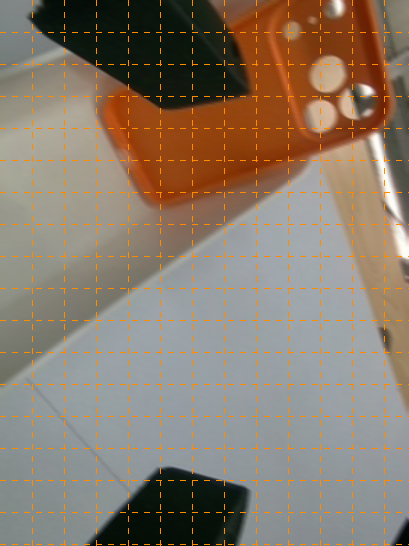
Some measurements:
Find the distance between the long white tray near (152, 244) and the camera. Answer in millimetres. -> About 196 mm from the camera.
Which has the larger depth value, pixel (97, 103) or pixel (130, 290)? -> Farther: pixel (97, 103)
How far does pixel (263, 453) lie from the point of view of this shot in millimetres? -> That's 350 mm.
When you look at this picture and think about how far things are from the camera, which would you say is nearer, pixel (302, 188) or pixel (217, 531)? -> It looks like pixel (217, 531) is nearer.
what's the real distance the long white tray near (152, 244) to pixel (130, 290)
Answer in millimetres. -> It's about 46 mm.
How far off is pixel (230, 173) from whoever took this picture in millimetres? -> Maybe 220 mm.
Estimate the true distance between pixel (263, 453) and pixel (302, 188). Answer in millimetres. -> Somewhere around 248 mm.
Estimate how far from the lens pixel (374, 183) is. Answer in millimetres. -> Roughly 424 mm.
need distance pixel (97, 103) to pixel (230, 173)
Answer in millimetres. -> I get 93 mm.
